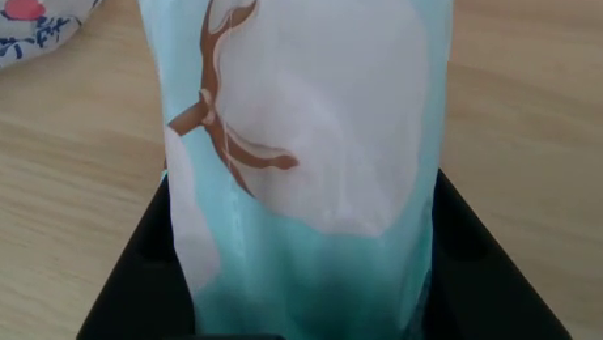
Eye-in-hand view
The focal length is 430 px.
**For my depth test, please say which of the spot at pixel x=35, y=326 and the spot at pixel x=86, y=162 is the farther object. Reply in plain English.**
The more distant is the spot at pixel x=86, y=162.

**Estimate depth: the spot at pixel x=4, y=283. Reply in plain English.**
Estimated at 18.8 cm.

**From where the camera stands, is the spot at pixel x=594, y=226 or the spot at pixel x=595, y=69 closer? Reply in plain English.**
That's the spot at pixel x=594, y=226.

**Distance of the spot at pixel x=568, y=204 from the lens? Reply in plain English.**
Maybe 24.4 cm.

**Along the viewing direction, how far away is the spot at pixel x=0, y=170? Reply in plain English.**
23.2 cm from the camera.

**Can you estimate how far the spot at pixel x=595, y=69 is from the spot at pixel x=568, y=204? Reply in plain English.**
Straight line: 15.8 cm.

